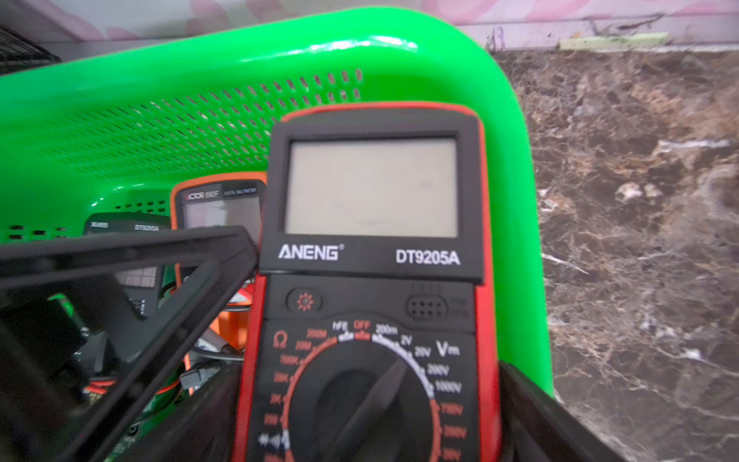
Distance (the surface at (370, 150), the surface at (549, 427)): 0.09 m
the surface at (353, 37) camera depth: 0.12 m
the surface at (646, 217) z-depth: 0.18 m
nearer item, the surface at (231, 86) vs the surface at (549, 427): The surface at (549, 427)
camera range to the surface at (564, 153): 0.19 m
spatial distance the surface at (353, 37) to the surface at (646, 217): 0.23 m
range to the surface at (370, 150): 0.09 m
